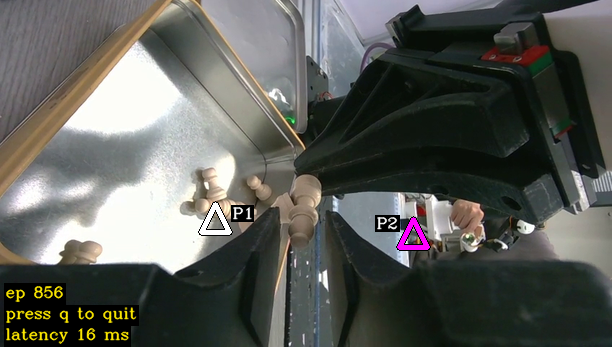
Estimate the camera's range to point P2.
86.5 centimetres
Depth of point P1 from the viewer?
27.1 centimetres
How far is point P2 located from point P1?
71.4 centimetres
